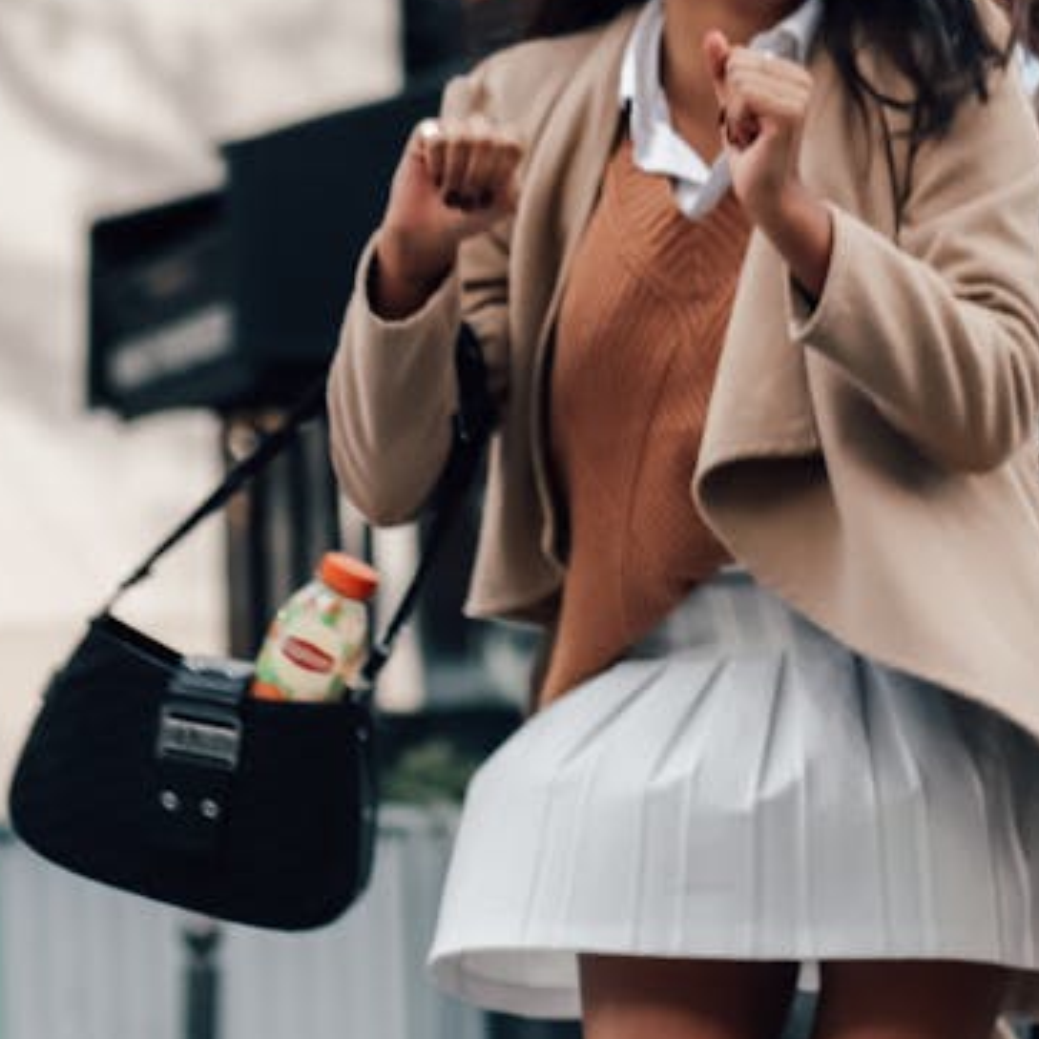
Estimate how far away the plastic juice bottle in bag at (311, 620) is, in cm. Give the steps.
Edges: (324, 554), (324, 702)
Physical span ≈ 11.7 cm
Span in pixels = 702 - 554 = 148 px
Focal length ≈ 8490 px
Distance = focal length · physical span / span in pixels = 8490 · 11.7 / 148 = 671.2 cm
